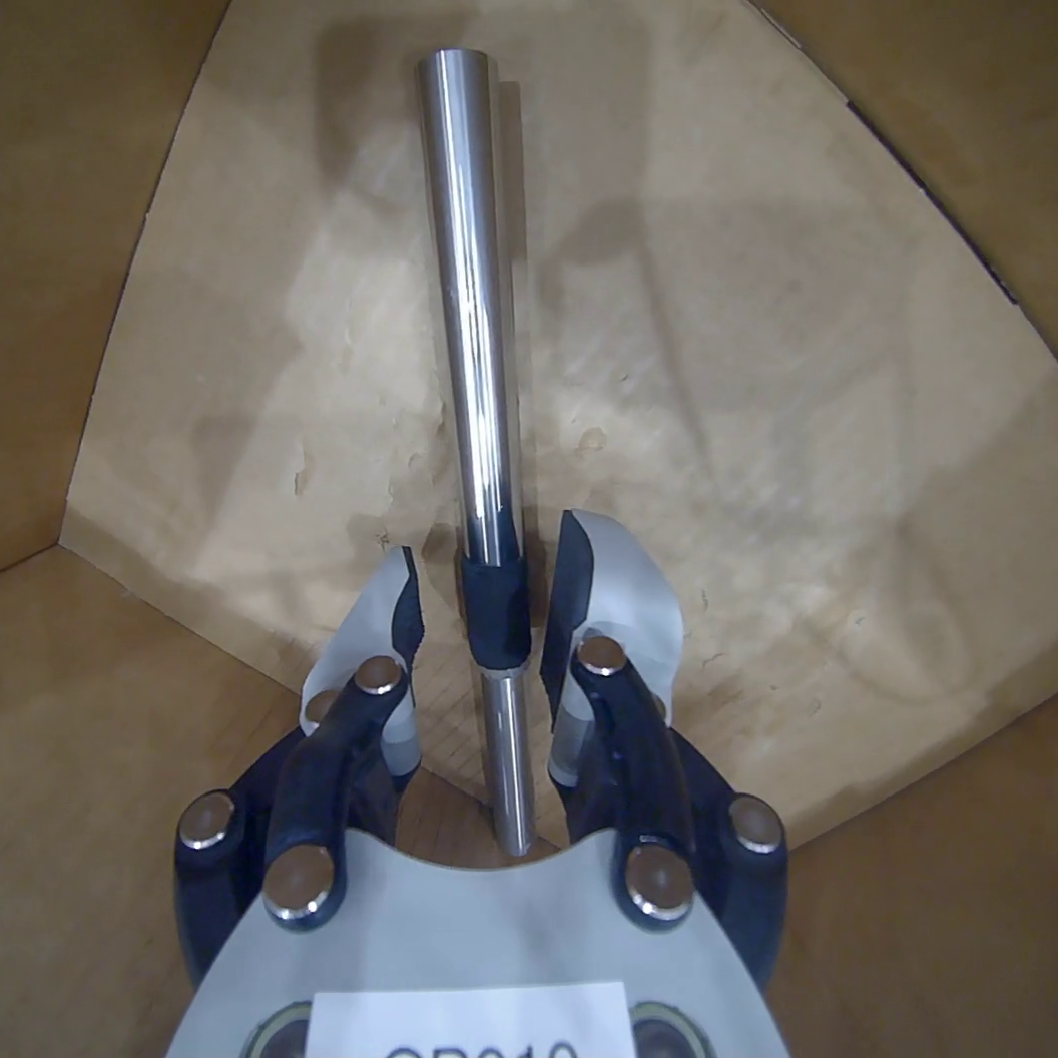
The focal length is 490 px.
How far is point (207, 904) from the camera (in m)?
0.063
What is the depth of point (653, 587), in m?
0.098
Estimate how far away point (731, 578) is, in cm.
15.6
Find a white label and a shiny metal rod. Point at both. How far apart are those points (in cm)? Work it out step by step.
White label: at (554, 1019), depth ≈ 5.1 cm
Shiny metal rod: at (457, 82), depth ≈ 10.2 cm
Difference in the image plane ≈ 15.3 cm
Depth difference = 10.2 − 5.1 = 5.1 cm
Distance = √(difference in the image plane² + depth difference²) = √(15.3² + 5.1²) = 16.1 cm
